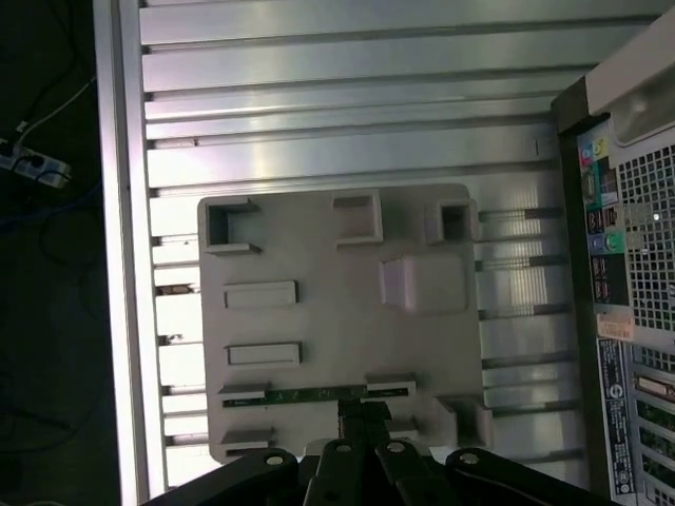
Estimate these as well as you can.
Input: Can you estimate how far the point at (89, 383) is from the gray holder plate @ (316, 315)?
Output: Roughly 109.0 cm in a straight line.
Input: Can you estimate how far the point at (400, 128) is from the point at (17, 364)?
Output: Roughly 128.6 cm in a straight line.
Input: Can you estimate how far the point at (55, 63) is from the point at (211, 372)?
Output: Roughly 127.6 cm in a straight line.
